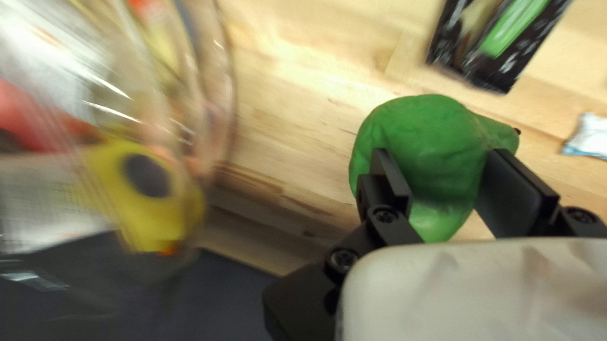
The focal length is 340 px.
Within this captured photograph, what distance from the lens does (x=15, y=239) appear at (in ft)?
0.795

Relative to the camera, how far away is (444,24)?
0.764 ft

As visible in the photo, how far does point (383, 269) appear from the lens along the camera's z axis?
73 millimetres

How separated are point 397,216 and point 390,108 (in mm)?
75

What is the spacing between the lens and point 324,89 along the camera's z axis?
29.7 cm

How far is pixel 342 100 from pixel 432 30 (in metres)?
0.089

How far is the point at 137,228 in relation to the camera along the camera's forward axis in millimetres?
250

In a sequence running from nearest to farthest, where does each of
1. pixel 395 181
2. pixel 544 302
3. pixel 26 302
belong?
1. pixel 544 302
2. pixel 395 181
3. pixel 26 302

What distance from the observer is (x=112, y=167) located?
9.71 inches

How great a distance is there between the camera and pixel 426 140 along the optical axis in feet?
0.480

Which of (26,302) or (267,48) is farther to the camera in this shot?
(26,302)

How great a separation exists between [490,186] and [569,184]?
0.217 m

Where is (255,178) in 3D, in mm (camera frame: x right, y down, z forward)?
(-53, 4, 372)

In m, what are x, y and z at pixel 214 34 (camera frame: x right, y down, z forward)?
(-0.076, -0.119, 0.286)

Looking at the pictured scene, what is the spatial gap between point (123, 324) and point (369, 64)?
38.5 cm

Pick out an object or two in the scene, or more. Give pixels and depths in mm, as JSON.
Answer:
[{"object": "rounded green fruit", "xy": [420, 126], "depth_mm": 152}]

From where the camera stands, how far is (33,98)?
23.8 cm

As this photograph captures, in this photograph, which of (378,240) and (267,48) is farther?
(267,48)
